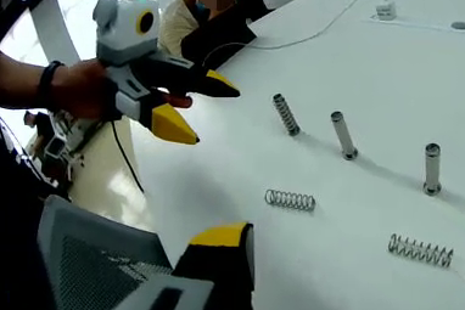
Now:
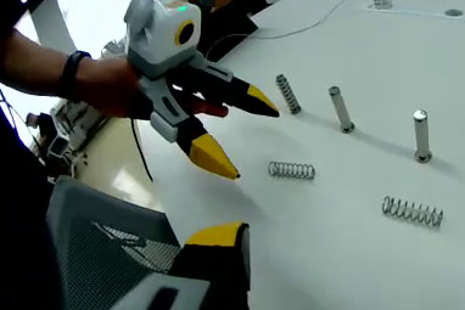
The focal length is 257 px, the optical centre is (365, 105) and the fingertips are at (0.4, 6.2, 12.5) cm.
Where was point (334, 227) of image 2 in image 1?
[336, 264]
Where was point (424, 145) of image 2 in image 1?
[433, 177]
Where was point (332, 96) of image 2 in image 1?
[335, 122]
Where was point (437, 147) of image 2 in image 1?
[446, 179]
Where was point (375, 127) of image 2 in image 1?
[381, 154]
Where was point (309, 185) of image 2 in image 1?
[309, 216]
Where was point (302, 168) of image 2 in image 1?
[301, 198]
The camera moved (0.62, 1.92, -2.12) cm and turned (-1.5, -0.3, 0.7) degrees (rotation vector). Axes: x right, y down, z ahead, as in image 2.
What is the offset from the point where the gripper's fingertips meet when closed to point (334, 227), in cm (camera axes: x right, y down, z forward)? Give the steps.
Same point in image 1: (336, 264)
Lens distortion: too large to triangulate
Depth ≈ 20.4 cm
Right of the camera ≈ -2.7 cm
Down from the camera ≈ 10.6 cm
From the fingertips = (right, down, depth) − fingertips = (-2.7, 10.6, 20.4) − (0.4, 6.2, 12.5) = (-3.1, 4.4, 7.9) cm
Would closing now pinch that exact spot? no
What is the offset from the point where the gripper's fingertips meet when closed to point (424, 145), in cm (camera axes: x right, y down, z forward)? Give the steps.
Same point in image 1: (433, 177)
Lens distortion: too large to triangulate
Depth ≈ 22.6 cm
Right of the camera = (x − centre x) × depth ÷ focal length = (424 − 365) × 22.6 ÷ 257 = 5.2 cm
Down from the camera = (y − centre y) × depth ÷ focal length = (145 − 105) × 22.6 ÷ 257 = 3.5 cm
From the fingertips = (right, down, depth) − fingertips = (5.2, 3.5, 22.6) − (0.4, 6.2, 12.5) = (4.8, -2.7, 10.1) cm
Would closing now pinch that exact spot? no
